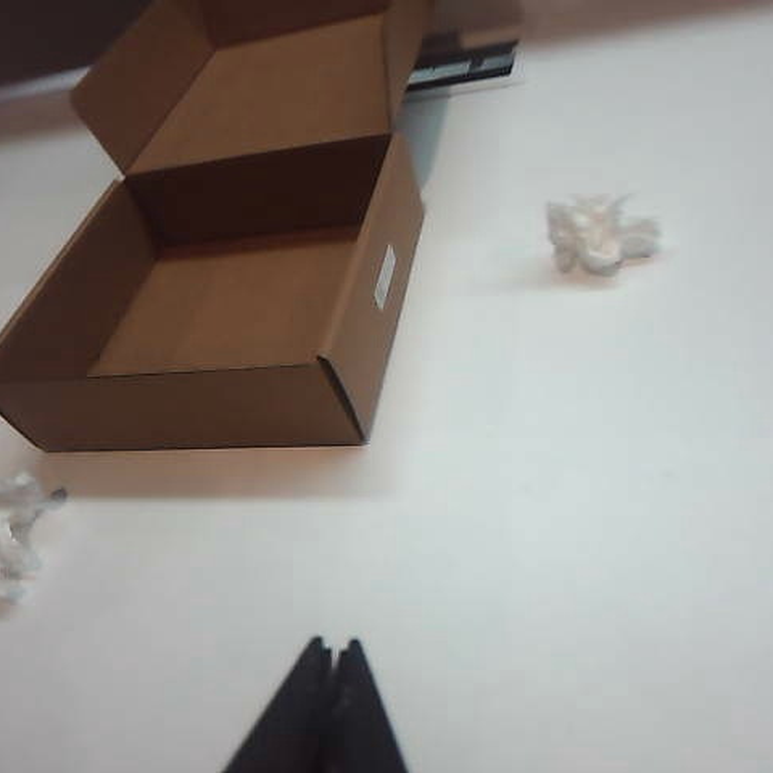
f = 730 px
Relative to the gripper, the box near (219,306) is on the left.
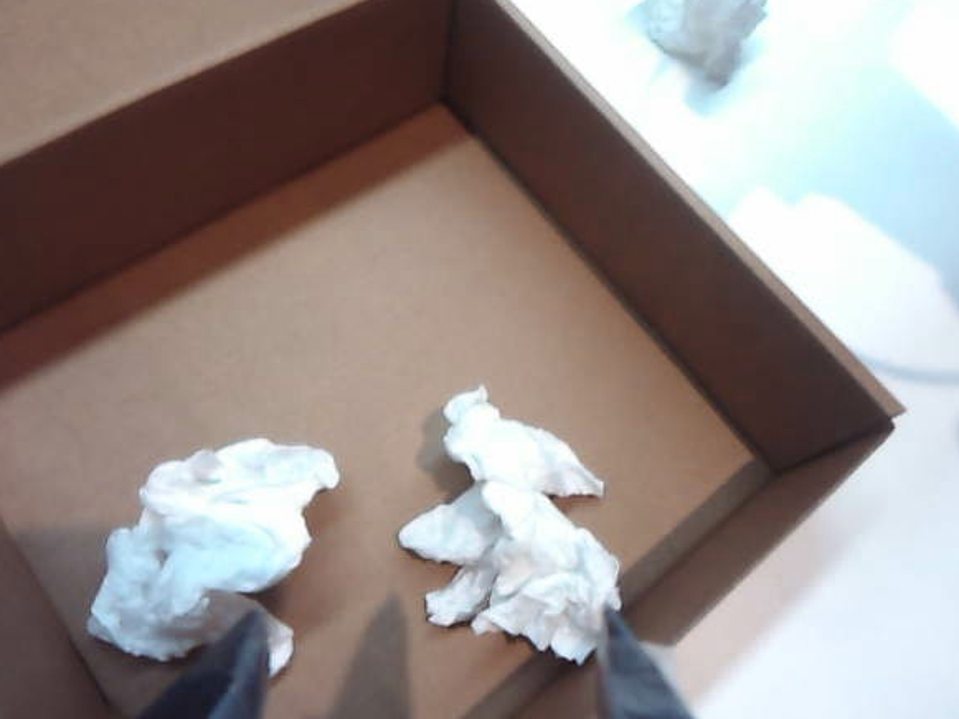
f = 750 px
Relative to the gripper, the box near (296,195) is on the left.
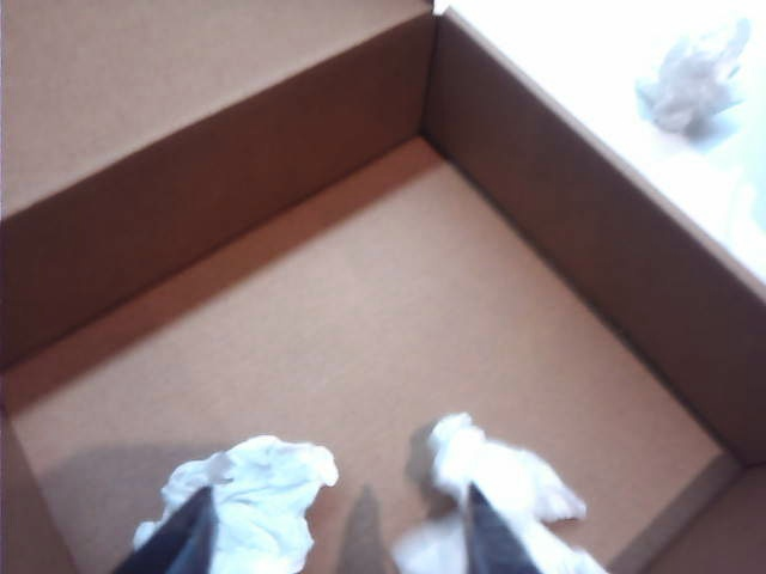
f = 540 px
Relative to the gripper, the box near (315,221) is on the left.
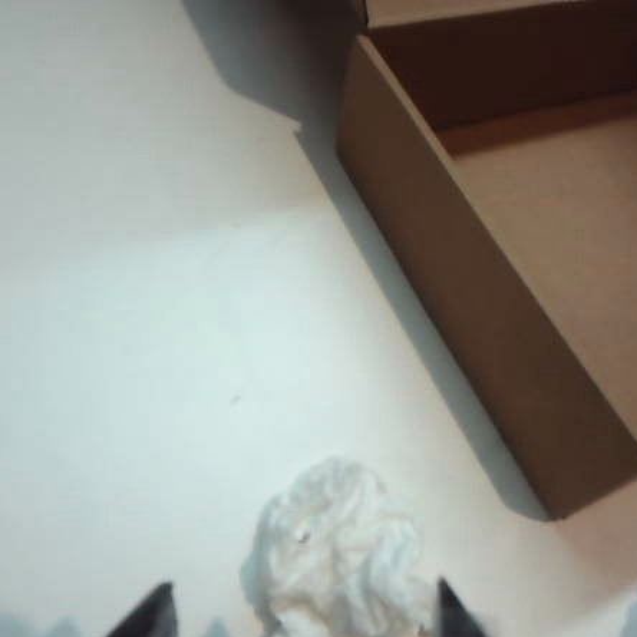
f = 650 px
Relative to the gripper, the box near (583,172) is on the right.
